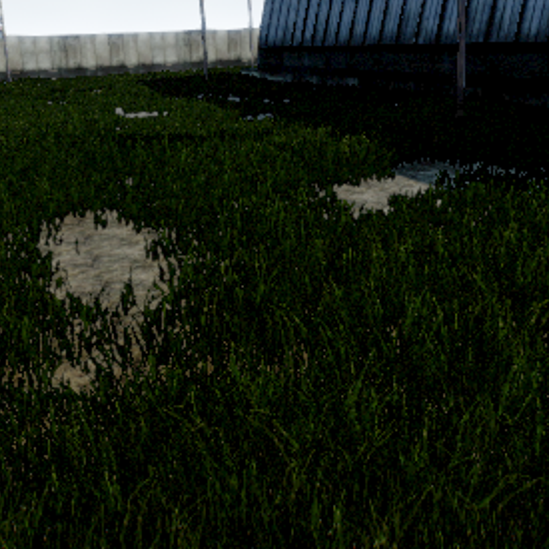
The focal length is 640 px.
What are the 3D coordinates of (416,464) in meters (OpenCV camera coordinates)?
(0.73, 0.95, 3.49)

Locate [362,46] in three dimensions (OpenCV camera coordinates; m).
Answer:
(4.12, -10.73, 28.70)

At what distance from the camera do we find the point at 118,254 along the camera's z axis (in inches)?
322

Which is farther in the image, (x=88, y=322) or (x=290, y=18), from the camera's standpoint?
(x=290, y=18)

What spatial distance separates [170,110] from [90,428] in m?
21.0

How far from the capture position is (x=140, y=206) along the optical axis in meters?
9.81

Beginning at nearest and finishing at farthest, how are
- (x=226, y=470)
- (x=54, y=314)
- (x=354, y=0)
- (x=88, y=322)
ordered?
(x=226, y=470)
(x=88, y=322)
(x=54, y=314)
(x=354, y=0)

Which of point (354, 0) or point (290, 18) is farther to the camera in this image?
point (290, 18)

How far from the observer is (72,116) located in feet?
66.2

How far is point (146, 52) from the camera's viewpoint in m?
55.1

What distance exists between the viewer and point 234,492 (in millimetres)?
3324

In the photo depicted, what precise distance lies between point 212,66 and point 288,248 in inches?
2148

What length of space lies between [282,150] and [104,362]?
8.11 meters

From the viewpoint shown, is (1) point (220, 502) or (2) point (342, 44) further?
(2) point (342, 44)

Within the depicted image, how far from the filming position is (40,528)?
328 centimetres

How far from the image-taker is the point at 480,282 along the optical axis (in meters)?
5.76

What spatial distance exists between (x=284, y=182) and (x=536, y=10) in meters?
14.1

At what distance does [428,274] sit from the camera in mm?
6263

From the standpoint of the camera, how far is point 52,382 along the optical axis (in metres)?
5.26

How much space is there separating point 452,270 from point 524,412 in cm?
222

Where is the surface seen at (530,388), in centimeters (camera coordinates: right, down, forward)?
(159, 68, 415)

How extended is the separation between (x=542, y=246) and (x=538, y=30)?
15535 millimetres

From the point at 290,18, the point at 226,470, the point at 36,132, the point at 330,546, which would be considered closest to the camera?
the point at 330,546
